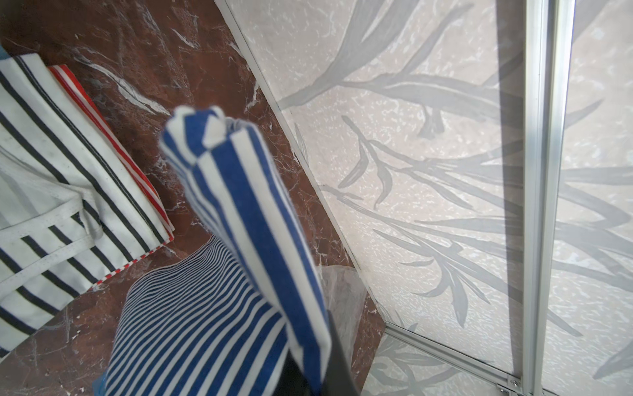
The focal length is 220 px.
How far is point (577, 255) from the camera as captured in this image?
32.7 cm

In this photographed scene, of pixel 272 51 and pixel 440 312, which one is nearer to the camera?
pixel 272 51

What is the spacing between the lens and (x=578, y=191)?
28.0cm

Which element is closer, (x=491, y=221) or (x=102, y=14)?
(x=102, y=14)

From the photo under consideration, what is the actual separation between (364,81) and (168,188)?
0.33m

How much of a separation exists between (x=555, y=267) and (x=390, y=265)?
12.68 inches

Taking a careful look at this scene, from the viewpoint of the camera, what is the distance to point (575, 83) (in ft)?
0.75

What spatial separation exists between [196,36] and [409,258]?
0.60 m

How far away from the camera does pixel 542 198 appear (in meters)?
0.27

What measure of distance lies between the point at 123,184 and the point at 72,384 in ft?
0.73

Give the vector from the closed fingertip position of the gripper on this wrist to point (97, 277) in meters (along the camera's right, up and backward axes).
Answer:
(-0.239, -0.032, -0.148)

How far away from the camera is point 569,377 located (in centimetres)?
48.4

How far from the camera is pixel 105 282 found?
0.27 meters

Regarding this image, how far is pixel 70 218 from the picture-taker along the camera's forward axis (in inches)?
8.30

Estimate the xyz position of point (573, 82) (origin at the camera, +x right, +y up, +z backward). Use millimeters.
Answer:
(265, 110, -227)

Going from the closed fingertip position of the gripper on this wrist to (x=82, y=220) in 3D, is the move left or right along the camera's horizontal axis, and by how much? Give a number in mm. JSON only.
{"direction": "left", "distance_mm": 229}

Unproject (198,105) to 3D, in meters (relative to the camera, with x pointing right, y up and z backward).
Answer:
(-0.181, 0.132, -0.344)

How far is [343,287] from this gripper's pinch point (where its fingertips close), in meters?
0.53

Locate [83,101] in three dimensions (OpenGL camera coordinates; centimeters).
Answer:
(-25.1, 9.6, -23.9)

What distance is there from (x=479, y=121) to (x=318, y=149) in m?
0.29

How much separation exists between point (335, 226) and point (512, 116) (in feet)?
1.36

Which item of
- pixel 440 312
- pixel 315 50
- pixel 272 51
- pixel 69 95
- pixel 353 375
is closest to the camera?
pixel 69 95

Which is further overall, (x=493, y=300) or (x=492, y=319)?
(x=492, y=319)

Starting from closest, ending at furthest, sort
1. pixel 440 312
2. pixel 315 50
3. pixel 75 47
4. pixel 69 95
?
pixel 69 95
pixel 75 47
pixel 315 50
pixel 440 312

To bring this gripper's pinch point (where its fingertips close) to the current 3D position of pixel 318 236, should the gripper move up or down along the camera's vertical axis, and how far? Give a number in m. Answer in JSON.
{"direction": "down", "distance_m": 0.040}

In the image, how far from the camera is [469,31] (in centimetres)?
24.7

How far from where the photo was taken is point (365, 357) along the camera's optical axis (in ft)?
2.32
